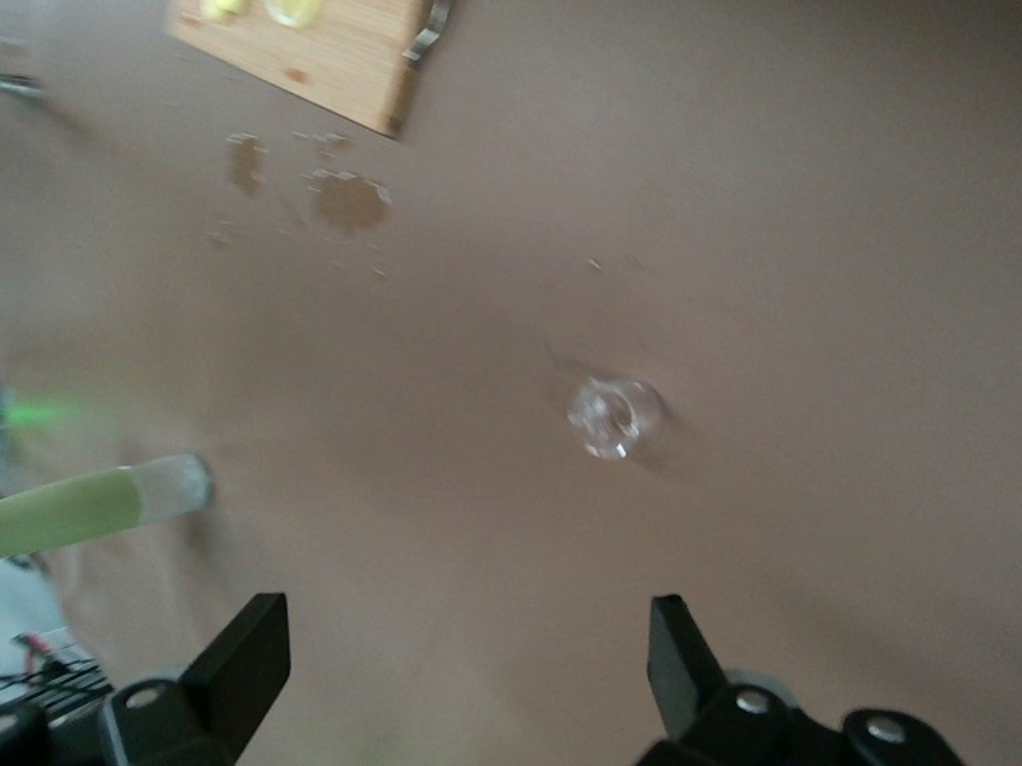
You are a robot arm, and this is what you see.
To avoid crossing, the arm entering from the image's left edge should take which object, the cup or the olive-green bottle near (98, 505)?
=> the olive-green bottle
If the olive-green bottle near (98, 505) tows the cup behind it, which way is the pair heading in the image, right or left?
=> left
